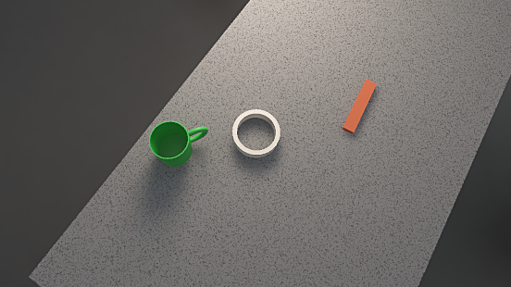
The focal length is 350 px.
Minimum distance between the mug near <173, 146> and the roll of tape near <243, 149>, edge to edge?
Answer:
47 millimeters.
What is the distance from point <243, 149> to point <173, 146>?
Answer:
139 millimeters.
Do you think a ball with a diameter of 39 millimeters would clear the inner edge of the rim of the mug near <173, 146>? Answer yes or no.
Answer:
Yes.
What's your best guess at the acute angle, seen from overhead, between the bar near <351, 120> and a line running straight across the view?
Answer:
62 degrees.
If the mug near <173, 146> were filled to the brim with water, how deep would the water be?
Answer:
65 millimeters.
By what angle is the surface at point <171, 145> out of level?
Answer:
0 degrees.
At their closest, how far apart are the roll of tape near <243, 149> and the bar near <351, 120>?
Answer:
130 millimeters.
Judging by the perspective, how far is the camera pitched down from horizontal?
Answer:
73 degrees.
